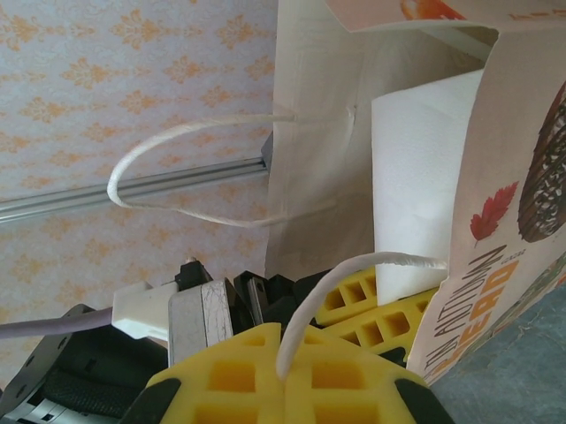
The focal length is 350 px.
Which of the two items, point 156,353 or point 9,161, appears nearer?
point 156,353

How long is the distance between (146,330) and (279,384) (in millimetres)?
96

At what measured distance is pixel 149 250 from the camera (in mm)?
752

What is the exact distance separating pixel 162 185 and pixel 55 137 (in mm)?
270

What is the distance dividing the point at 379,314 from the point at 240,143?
670 mm

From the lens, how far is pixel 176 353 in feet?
0.379

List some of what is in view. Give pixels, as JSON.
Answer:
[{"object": "string handle", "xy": [327, 283]}]

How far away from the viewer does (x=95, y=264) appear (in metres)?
0.703

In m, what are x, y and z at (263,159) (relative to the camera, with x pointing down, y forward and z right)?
(-0.122, 0.848, -0.055)

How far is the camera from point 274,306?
17.9 cm

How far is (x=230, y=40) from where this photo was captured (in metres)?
0.470

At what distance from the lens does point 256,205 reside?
0.886 m

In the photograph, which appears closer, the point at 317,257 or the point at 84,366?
the point at 84,366

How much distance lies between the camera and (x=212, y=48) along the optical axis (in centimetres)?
47.2

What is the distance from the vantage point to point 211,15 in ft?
1.375

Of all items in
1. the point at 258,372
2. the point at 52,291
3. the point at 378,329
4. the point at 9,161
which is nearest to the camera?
the point at 258,372

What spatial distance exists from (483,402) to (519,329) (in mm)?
132

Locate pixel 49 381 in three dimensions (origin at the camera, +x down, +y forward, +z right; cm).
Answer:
(8.2, 16.3, -11.3)
